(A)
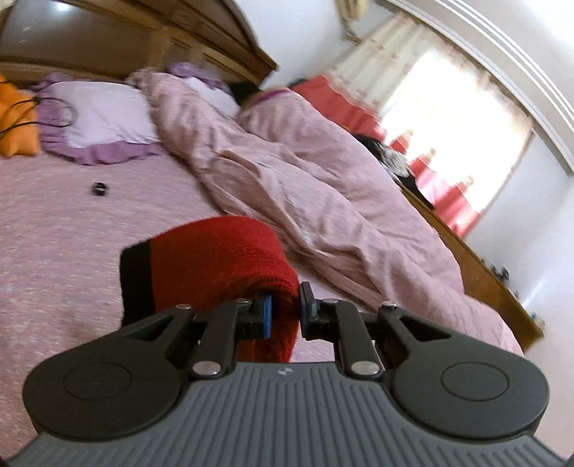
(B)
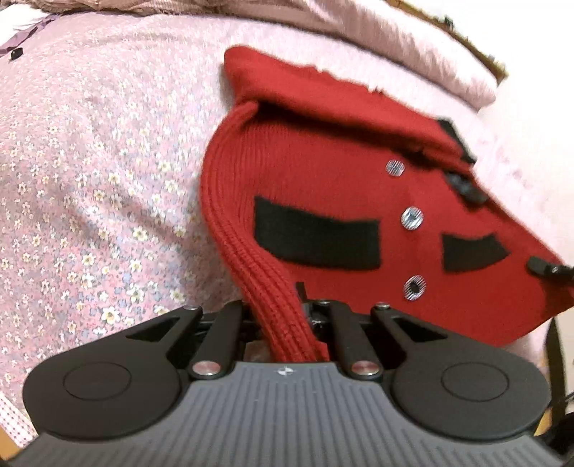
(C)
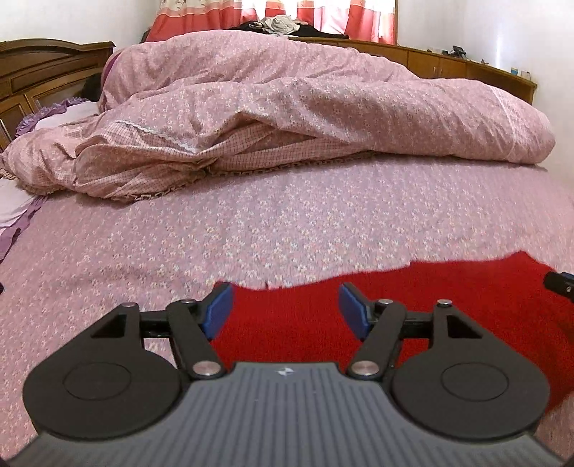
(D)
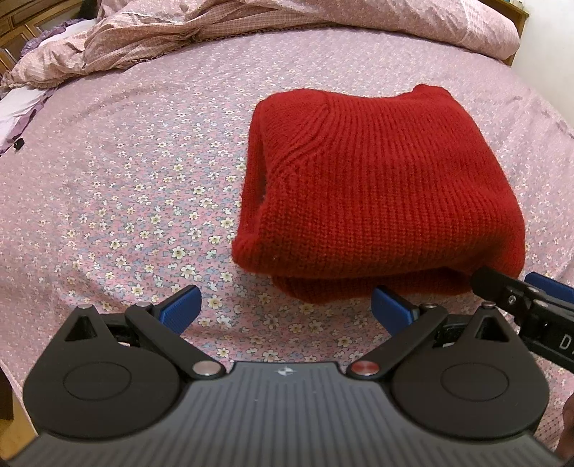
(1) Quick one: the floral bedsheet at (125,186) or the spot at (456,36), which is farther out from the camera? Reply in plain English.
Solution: The spot at (456,36), I'd say.
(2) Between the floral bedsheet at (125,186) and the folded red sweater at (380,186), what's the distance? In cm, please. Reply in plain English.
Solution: They're about 25.4 centimetres apart.
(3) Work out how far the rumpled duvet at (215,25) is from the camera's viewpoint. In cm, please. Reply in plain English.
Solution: Its depth is about 49.8 centimetres.
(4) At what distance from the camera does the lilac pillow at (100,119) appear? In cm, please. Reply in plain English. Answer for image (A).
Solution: Approximately 53.0 centimetres.
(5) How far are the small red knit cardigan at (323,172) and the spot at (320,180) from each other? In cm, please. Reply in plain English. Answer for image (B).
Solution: Best guess: 1.1 centimetres.
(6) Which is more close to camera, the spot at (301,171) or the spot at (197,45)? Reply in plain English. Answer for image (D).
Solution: The closer one is the spot at (301,171).
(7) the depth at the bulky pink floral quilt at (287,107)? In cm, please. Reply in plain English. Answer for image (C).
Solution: 46.1 centimetres, roughly.
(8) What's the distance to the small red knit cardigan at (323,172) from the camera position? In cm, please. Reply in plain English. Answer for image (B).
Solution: That's 24.4 centimetres.
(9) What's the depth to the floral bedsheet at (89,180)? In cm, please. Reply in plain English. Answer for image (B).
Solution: Maybe 16.2 centimetres.
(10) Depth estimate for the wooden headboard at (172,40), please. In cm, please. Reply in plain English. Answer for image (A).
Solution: 90.3 centimetres from the camera.
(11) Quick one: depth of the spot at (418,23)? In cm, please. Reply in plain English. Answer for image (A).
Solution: The camera is 201.0 centimetres from the spot at (418,23).
